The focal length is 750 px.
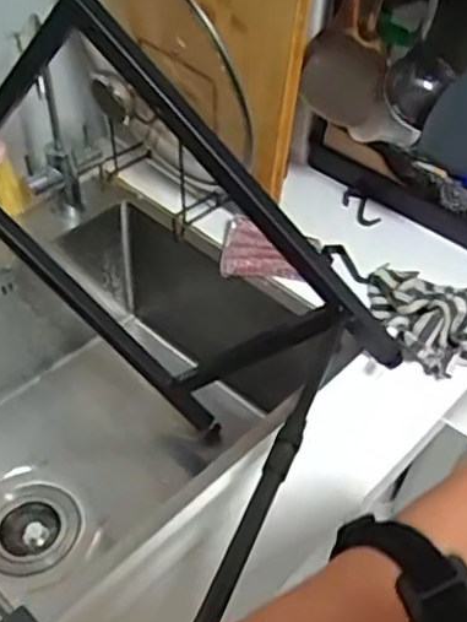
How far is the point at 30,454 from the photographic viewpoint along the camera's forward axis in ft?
3.567

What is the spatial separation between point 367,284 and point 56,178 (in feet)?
1.241

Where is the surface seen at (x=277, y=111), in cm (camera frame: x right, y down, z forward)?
(4.7, -21.3, 80.5)

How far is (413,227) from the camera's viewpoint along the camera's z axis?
93.0 centimetres

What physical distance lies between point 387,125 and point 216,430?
42.4 cm

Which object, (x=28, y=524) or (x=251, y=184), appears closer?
(x=251, y=184)

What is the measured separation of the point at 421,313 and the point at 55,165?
1.471 feet

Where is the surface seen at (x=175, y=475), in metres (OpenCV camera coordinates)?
(-0.085, 0.243, 1.105)

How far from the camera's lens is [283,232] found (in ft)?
2.182

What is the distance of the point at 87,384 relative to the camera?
106.8 centimetres

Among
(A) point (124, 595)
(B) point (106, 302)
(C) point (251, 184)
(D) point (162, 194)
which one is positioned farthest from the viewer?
(B) point (106, 302)

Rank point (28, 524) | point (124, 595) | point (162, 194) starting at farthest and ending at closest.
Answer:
point (162, 194) > point (28, 524) > point (124, 595)

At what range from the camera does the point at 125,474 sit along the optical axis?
1.104 m

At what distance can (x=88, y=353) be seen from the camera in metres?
1.046

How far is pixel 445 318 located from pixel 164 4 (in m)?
0.423

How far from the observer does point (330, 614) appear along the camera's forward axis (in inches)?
11.24

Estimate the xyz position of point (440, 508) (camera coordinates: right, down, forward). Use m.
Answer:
(0.098, 0.093, 0.349)

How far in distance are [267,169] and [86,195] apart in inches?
10.29

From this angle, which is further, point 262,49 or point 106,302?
point 106,302

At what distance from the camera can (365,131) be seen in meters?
0.888

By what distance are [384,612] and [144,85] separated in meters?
0.479

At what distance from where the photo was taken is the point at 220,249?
90.0 centimetres

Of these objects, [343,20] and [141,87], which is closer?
[141,87]
